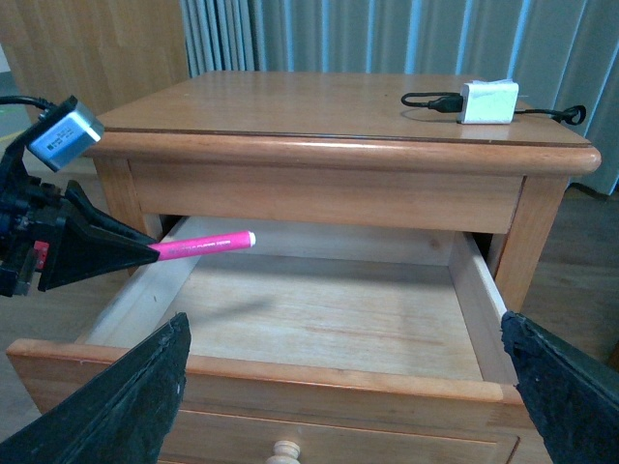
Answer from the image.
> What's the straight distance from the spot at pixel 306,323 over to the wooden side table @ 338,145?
7.7 inches
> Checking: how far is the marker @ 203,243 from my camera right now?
12.3 inches
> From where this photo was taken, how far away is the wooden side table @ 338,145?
12.9 inches
